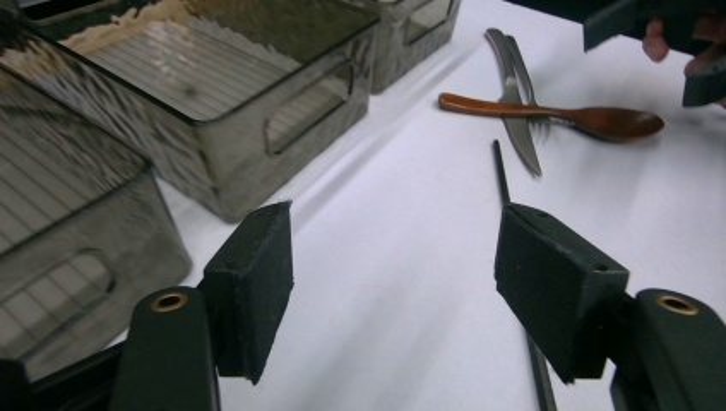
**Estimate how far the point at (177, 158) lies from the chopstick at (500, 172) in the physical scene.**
8.4 inches

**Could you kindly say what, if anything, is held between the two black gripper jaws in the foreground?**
Nothing; the jaws are open.

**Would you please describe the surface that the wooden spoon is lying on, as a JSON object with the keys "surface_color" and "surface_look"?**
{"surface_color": "white", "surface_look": "smooth and flat"}

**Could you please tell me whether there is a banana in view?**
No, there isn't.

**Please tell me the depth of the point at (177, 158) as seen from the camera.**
8.0 inches

